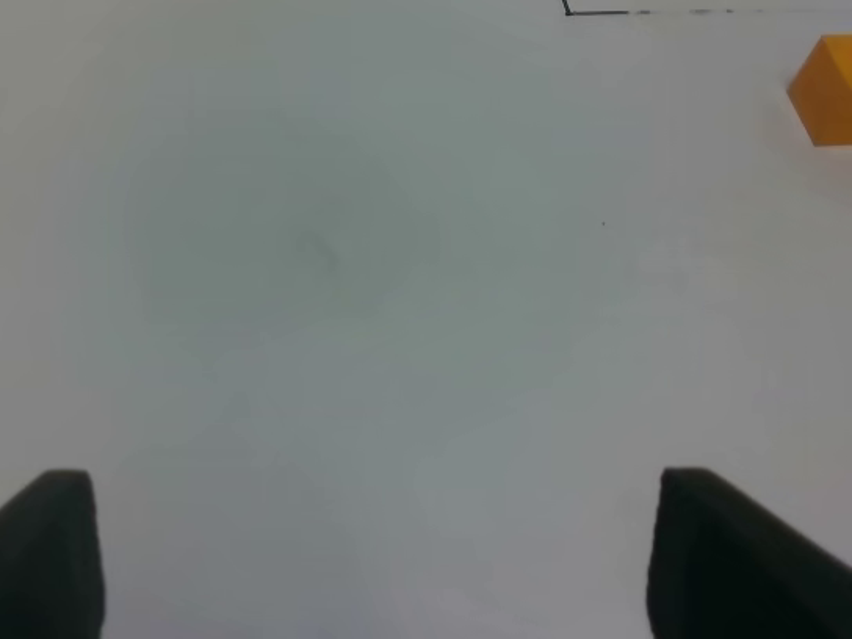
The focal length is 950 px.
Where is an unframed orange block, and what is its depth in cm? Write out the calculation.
Position in the image: (824, 90)
Opposite edges: (819, 39), (819, 146)
Size in pixels = 146 - 39 = 107 px
Actual size ≈ 5.1 cm
Distance from the camera = focal length × actual size / size in pixels = 950 × 5.1 / 107 = 45.3 cm
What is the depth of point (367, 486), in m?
0.351
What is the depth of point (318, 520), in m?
0.342
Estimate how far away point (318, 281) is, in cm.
40.2
